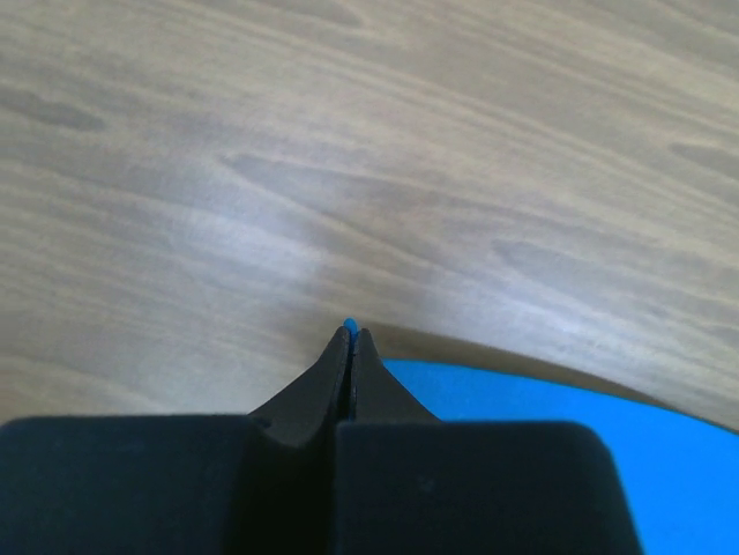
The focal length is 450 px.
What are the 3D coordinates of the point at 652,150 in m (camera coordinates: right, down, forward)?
(0.125, -0.059, 0.199)

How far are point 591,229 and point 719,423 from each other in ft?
0.372

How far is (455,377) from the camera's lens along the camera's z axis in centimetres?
20.0

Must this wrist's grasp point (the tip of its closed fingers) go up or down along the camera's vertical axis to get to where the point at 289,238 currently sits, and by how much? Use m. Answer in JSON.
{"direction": "up", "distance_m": 0.038}

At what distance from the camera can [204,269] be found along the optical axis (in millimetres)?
192

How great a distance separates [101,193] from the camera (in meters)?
0.187

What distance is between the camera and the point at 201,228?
0.191 m

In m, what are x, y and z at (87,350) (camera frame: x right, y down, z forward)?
(-0.122, 0.029, 0.192)

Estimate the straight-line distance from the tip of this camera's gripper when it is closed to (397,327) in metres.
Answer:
0.053

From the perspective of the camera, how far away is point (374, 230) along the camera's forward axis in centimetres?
19.5

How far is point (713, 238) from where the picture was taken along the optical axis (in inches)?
8.04

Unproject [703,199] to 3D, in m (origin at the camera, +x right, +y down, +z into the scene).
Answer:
(0.150, -0.038, 0.202)

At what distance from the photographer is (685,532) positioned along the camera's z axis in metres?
0.212

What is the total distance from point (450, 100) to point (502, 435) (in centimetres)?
18.4

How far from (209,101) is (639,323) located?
0.698ft

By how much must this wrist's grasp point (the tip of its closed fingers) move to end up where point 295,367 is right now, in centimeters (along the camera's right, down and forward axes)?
(-2.8, 1.8, 4.9)

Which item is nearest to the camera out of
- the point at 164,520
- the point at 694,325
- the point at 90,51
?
the point at 164,520

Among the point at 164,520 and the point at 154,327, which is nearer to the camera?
the point at 164,520

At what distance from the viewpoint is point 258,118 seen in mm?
188

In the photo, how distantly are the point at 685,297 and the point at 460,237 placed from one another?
110 mm

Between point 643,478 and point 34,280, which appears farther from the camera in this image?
point 643,478

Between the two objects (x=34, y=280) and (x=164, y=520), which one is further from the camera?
(x=34, y=280)

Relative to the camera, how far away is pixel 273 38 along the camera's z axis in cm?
18.5

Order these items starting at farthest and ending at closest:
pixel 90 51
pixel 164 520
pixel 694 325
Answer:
pixel 694 325 → pixel 90 51 → pixel 164 520

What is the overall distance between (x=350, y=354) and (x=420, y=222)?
0.091 metres

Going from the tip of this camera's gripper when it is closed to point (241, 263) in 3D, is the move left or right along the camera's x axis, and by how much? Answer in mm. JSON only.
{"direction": "left", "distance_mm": 49}

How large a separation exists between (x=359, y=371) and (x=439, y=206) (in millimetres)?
111
